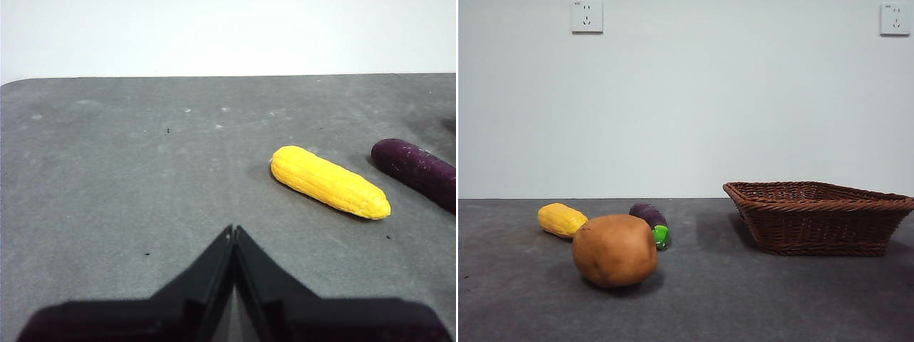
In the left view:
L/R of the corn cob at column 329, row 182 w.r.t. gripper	Right
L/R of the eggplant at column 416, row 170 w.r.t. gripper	Right
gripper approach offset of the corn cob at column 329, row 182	7.3 in
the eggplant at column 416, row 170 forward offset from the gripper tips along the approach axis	8.7 in
